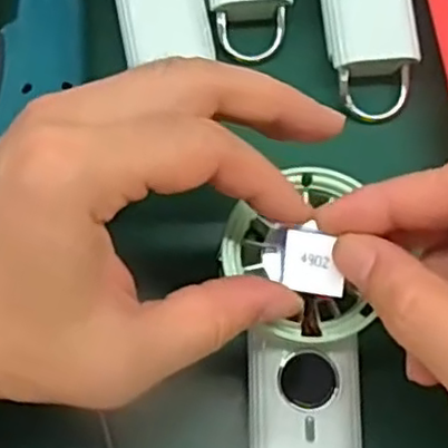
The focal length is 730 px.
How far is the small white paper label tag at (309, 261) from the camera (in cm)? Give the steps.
Edges: (310, 225), (310, 296)
True size ≈ 2.3 cm
Size in pixels = 296 − 225 = 71 px
Depth = focal length × true size / size in pixels = 730 × 2.3 / 71 = 23.6 cm
